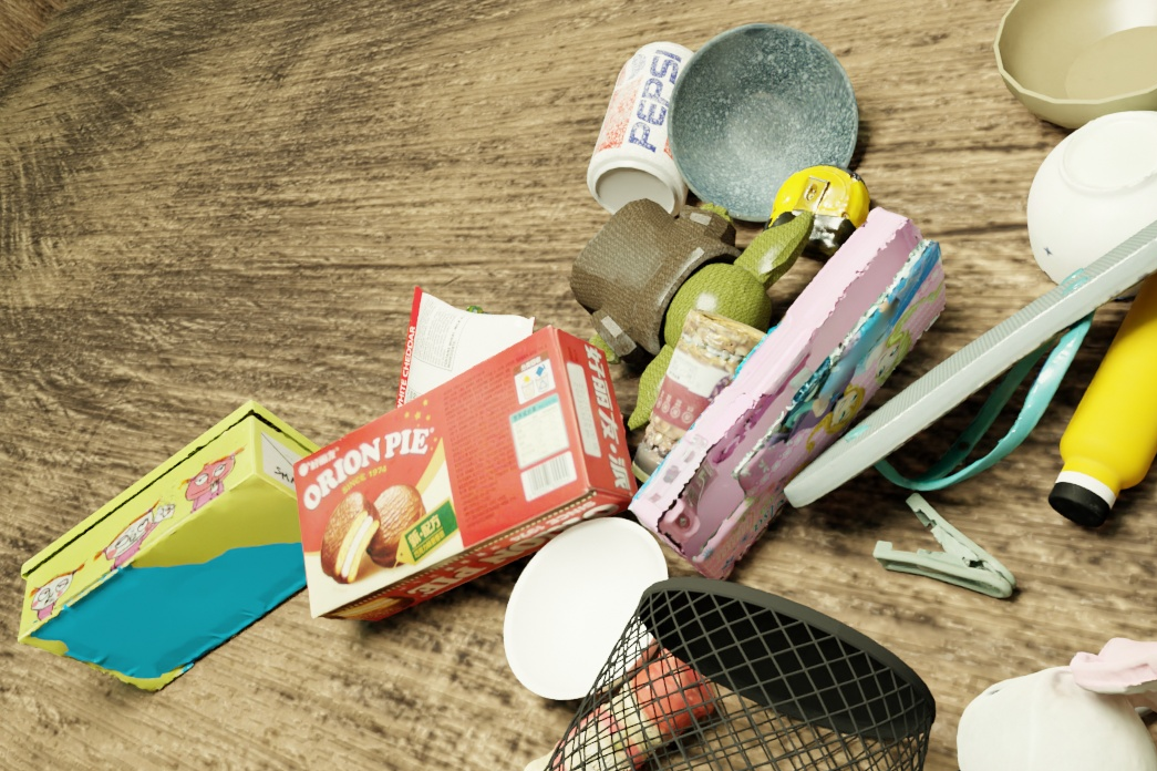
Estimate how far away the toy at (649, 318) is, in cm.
69.3
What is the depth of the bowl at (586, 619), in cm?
59.7
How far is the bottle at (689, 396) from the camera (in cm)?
61.2
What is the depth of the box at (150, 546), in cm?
75.1
